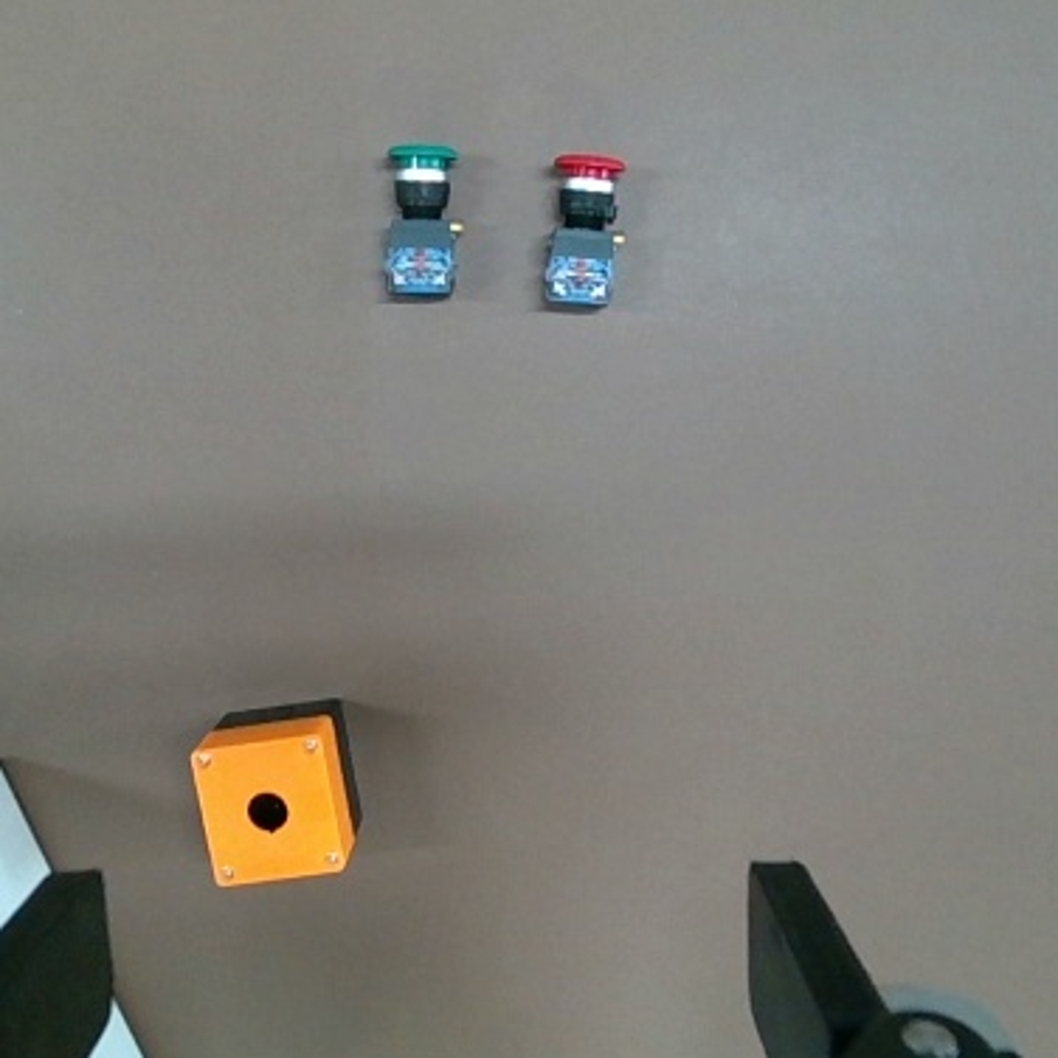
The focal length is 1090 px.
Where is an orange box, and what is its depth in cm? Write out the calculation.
Location: (274, 766)
Endpoints: (264, 709), (288, 879)
Apparent span = √((288 - 264)² + (879 - 709)²) = 172 px
Physical span ≈ 9.5 cm
Depth = focal length · physical span / apparent span = 1090 · 9.5 / 172 = 60.2 cm
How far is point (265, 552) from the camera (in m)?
0.63
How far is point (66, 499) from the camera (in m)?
0.63
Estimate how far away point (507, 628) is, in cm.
63.2
